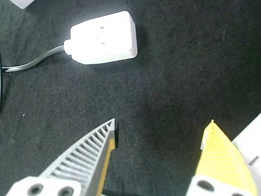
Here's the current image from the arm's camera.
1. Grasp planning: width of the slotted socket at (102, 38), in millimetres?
roughly 29 millimetres
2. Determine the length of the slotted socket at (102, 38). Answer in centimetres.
Best guess, 5.1 centimetres.
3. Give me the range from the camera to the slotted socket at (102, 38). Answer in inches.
Roughly 4.6 inches from the viewpoint.
